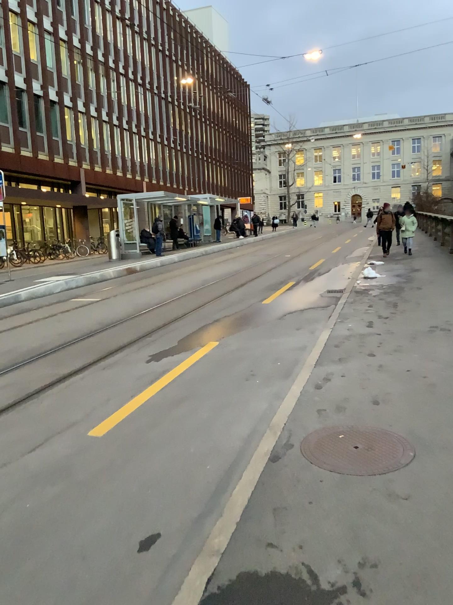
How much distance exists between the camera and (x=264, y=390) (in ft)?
15.9

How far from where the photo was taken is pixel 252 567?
2.31 meters

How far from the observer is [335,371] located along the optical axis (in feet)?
16.3

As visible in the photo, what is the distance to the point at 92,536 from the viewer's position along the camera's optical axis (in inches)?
109

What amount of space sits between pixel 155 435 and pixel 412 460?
196 centimetres

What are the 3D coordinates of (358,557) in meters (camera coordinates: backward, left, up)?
(-2.31, -0.61, -1.20)

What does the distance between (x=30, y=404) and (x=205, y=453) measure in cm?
209

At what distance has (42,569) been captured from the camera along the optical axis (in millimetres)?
2514

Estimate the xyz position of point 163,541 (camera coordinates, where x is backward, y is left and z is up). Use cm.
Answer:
(-267, 33, -130)

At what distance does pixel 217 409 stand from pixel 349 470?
164cm

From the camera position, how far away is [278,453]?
3402 millimetres

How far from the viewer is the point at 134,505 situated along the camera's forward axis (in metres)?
3.04

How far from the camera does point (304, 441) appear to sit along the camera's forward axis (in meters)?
3.53

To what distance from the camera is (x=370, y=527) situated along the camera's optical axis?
8.25 ft

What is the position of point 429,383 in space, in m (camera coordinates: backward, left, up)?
(-4.38, -1.78, -0.76)

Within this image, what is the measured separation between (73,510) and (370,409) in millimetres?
2319
